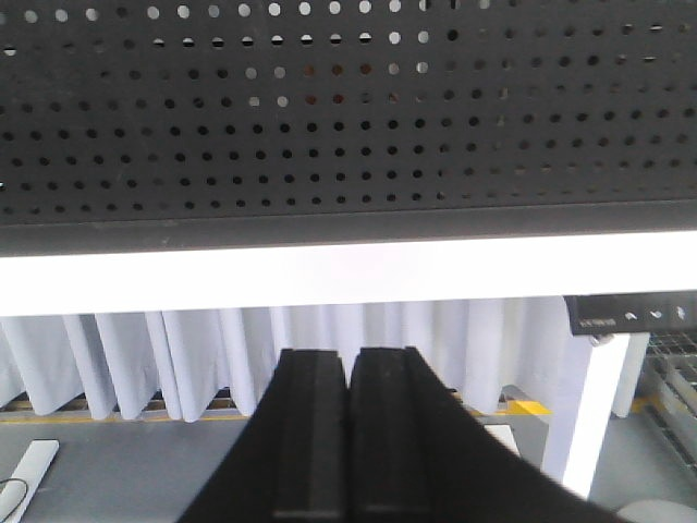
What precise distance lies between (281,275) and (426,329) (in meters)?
0.921

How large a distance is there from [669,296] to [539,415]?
1104 millimetres

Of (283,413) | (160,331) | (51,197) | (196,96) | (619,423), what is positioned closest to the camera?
(283,413)

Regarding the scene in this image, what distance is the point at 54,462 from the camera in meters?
1.249

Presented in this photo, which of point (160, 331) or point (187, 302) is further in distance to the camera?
point (160, 331)

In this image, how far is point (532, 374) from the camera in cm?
133.7

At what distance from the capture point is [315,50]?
30.2cm

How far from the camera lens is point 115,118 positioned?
31.7 cm

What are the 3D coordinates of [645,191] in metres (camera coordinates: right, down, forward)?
(0.191, -0.035, 0.351)

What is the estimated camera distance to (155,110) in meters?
0.316

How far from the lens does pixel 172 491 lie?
46.19 inches

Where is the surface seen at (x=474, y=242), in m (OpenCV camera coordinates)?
(0.083, -0.002, 0.359)

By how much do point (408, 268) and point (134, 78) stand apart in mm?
199

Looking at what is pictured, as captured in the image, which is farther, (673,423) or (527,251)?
(673,423)

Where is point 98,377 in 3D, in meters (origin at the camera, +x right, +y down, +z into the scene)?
(-0.582, 0.308, 1.269)

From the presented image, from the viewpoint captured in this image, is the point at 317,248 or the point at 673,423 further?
the point at 673,423

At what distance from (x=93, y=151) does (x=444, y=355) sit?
1.096 m

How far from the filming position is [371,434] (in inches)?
3.30

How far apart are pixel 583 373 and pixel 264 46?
63.6 cm

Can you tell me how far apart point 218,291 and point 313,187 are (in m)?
0.090

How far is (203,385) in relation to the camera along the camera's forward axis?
130.3 cm

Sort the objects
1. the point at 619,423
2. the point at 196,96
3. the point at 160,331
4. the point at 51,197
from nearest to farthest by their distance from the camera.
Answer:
1. the point at 196,96
2. the point at 51,197
3. the point at 160,331
4. the point at 619,423

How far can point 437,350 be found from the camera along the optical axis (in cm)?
128.4
